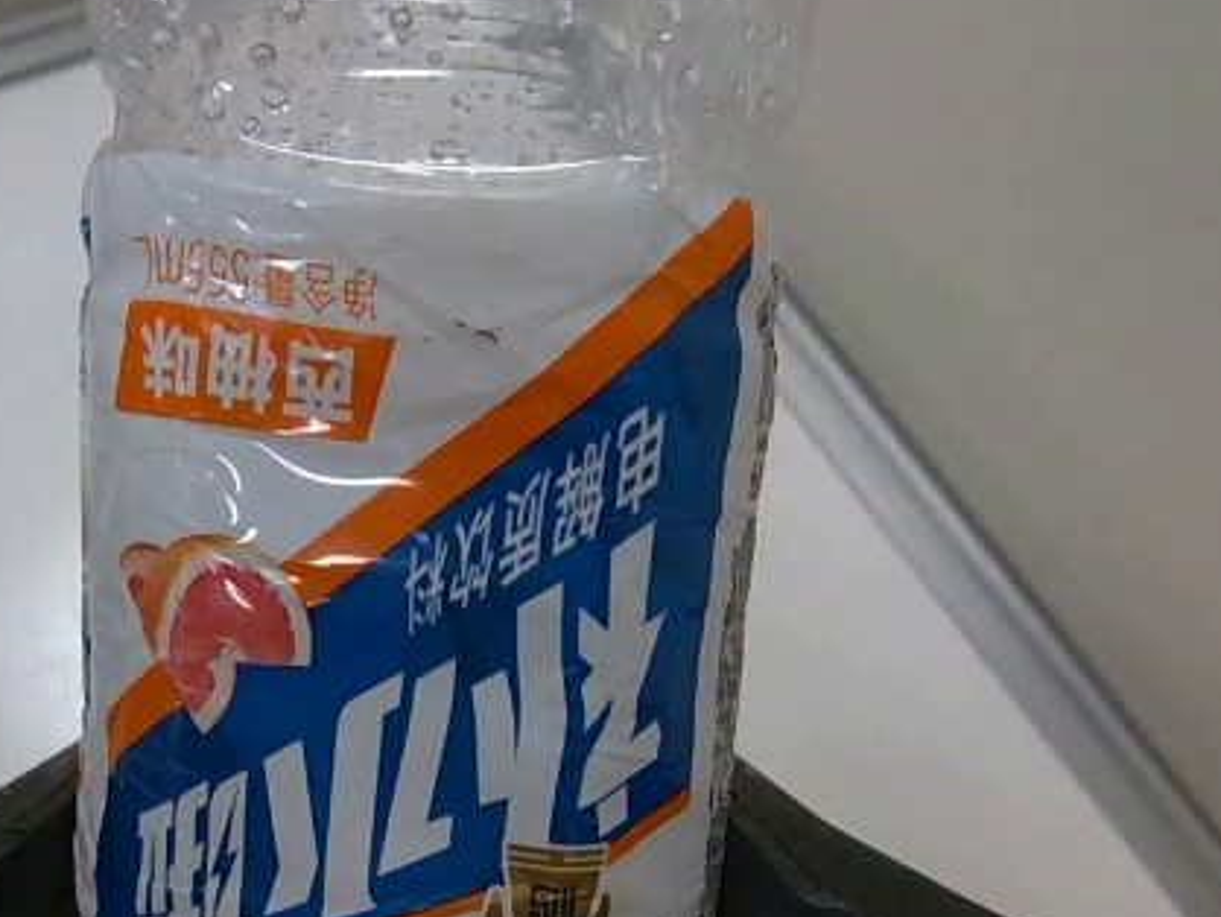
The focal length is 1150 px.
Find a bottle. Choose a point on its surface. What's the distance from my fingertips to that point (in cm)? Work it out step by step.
Where the fingertips would meet: at (404, 746), depth ≈ 14.9 cm
Bottle: at (427, 404), depth ≈ 8.5 cm
Ahead = object depth − fingertip depth = 8.5 − 14.9 = -6.4 cm
Right of the fingertips ≈ 0.4 cm
Down from the fingertips ≈ -3.3 cm
Straight-line distance = √(ahead² + right² + down²) = √((-6.4)² + 0.4² + (-3.3)²) = 7.2 cm
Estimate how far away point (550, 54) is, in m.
0.089
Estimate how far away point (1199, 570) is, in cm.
49.3
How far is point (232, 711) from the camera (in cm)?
8.8
